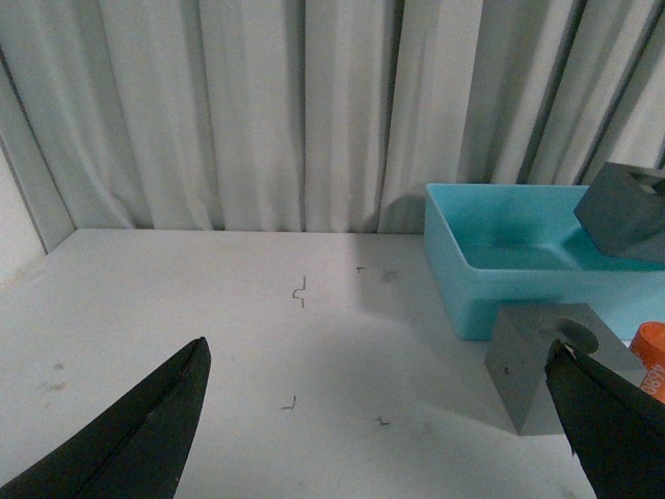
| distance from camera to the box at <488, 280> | 425 mm |
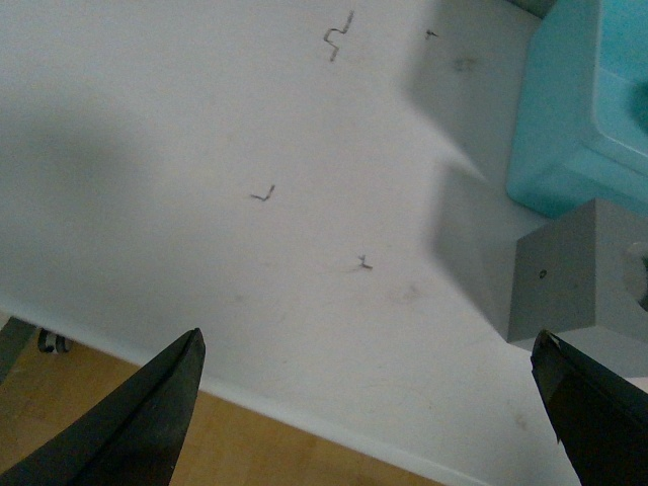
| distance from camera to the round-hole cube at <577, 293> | 249 mm |
